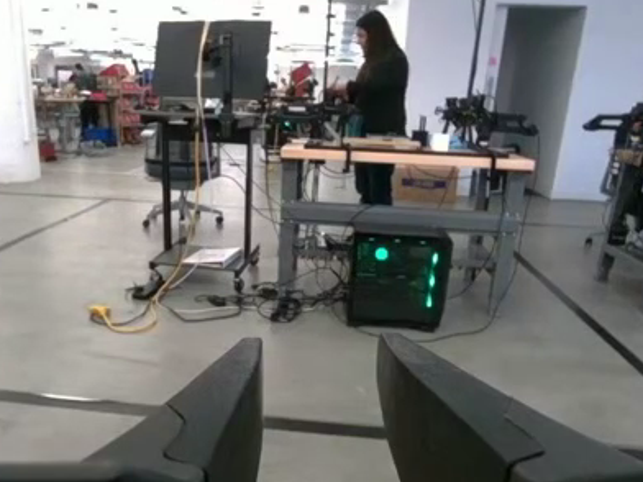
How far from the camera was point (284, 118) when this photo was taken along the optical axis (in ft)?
9.365

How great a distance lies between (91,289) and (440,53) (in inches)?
155.47

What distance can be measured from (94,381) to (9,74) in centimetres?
361.7

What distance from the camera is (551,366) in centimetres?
234.6

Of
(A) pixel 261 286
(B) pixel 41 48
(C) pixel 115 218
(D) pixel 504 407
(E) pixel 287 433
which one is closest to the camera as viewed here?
(D) pixel 504 407

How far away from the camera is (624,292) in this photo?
3331 mm

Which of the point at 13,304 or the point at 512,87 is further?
the point at 512,87

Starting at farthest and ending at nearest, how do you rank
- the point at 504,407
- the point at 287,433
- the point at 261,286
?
the point at 261,286 → the point at 287,433 → the point at 504,407

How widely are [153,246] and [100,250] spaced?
0.345 metres

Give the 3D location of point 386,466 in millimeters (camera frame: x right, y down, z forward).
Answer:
(196, 697, 1632)

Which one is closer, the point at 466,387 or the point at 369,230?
the point at 466,387

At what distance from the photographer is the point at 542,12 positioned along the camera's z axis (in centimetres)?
550.1

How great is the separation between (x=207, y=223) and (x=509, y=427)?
3.850m

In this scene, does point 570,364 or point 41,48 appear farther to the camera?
point 41,48

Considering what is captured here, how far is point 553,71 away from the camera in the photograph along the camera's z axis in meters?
5.487

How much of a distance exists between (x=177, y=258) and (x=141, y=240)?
25.20 inches

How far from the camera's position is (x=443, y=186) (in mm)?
3154

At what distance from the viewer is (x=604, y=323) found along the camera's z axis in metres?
2.859

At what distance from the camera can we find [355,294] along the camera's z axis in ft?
8.526

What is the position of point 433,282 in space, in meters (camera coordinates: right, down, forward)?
(0.519, 0.200, 2.560)

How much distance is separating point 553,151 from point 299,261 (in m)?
3.652

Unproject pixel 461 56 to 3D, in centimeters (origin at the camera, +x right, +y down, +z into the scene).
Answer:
(129.4, -172.5, 520.8)

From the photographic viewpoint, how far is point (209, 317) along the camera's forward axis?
8.359 ft
